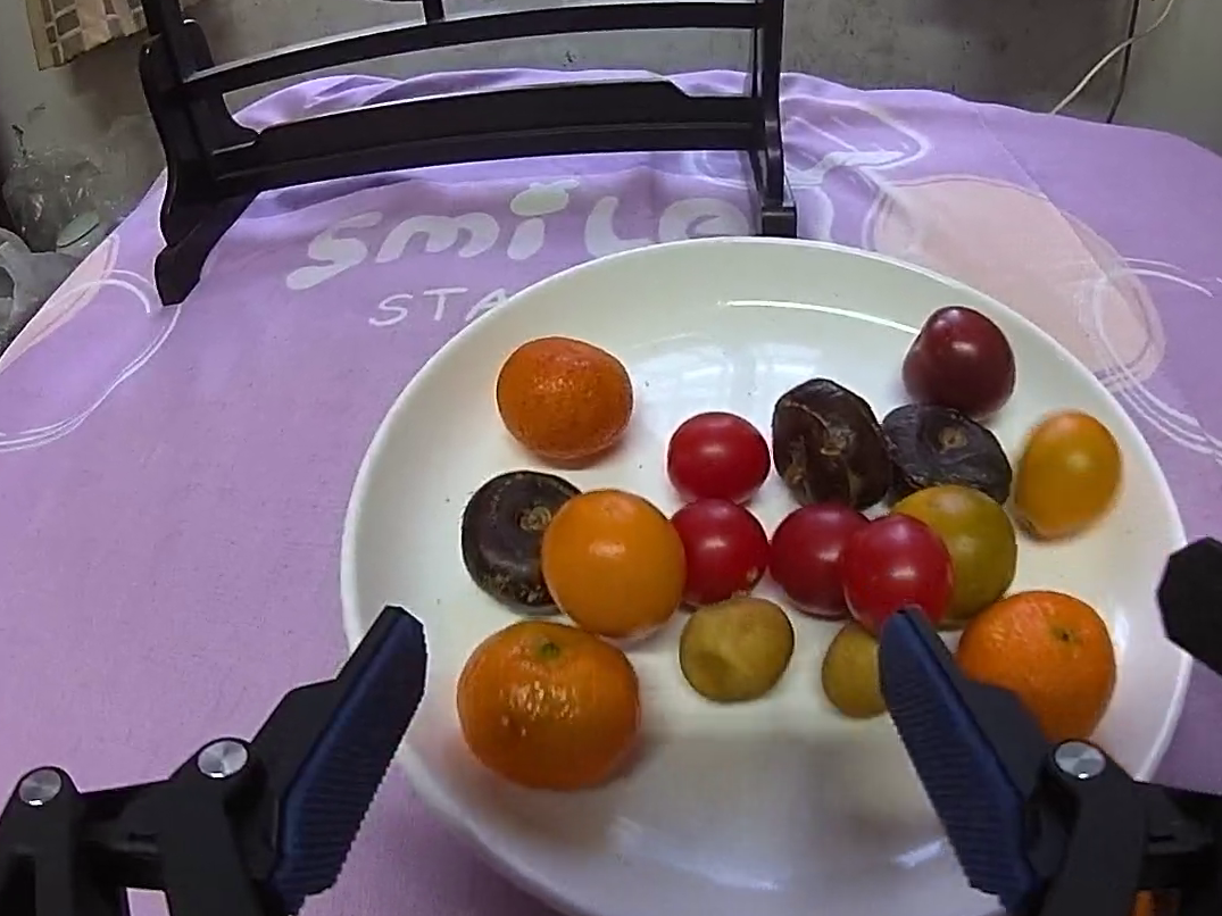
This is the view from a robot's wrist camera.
Question: Set the gripper width for the yellow-green fruit at (736, 648): how wide is it? I need it in cm. Roughly is fine.
Answer: 3 cm.

Question: The yellow-green fruit at (736, 648) from the white plate at (775, 873), distance?
A. 6 cm
B. 3 cm
Answer: A. 6 cm

